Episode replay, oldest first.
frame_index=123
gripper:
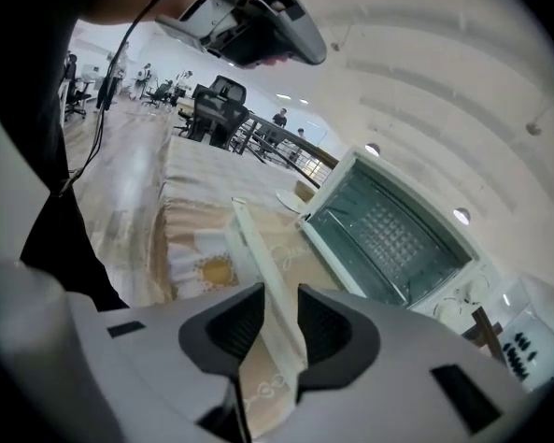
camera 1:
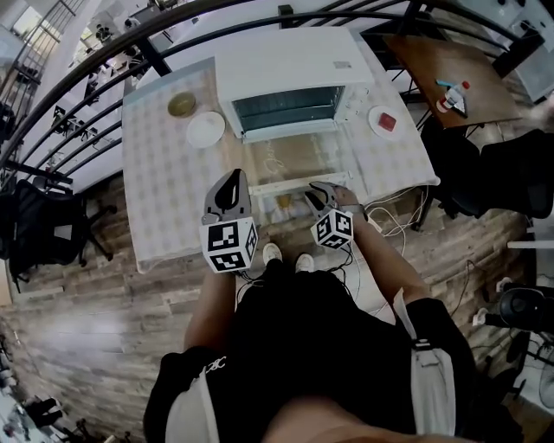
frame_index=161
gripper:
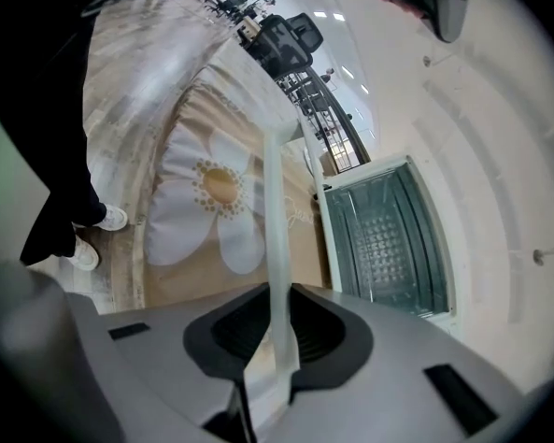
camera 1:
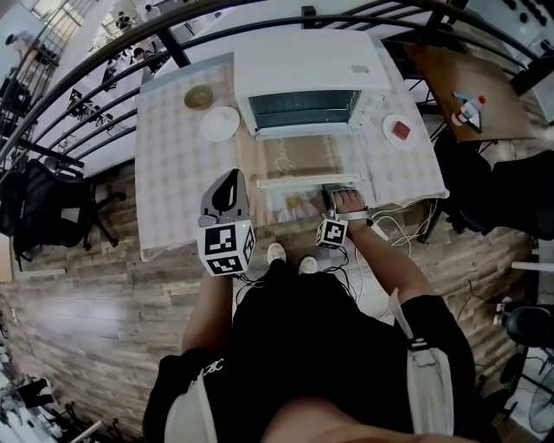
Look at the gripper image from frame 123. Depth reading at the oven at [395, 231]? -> Approx. 264 mm.
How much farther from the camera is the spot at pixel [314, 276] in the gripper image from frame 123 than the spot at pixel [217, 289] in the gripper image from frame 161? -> 164 mm.
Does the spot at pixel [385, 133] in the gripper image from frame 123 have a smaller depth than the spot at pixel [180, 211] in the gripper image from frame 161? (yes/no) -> No.
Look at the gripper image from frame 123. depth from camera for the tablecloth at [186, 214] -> Approx. 241 mm.
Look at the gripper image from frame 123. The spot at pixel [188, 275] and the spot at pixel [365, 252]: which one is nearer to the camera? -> The spot at pixel [188, 275].
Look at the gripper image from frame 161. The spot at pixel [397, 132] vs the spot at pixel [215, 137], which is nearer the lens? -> The spot at pixel [215, 137].
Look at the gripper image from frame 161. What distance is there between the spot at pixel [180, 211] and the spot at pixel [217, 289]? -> Approx. 80 mm.
